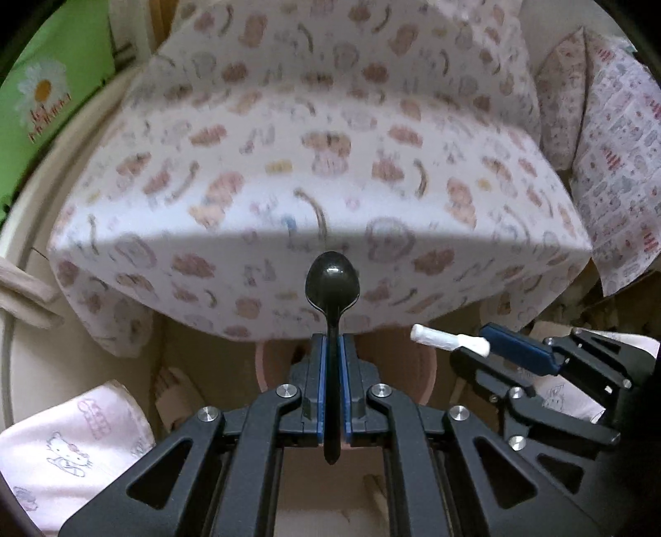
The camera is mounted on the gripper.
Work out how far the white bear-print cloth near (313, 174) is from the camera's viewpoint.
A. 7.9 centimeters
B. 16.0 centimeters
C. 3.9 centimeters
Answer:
B
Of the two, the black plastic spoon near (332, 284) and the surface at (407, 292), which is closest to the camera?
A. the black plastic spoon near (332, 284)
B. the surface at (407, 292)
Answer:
A
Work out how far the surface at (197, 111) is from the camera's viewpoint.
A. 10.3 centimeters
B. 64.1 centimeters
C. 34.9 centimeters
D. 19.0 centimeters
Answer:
D
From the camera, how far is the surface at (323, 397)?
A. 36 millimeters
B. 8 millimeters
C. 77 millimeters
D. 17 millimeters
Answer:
C
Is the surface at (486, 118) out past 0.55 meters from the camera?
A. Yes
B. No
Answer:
B
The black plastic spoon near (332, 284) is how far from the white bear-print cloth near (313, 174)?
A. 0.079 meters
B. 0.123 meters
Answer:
A
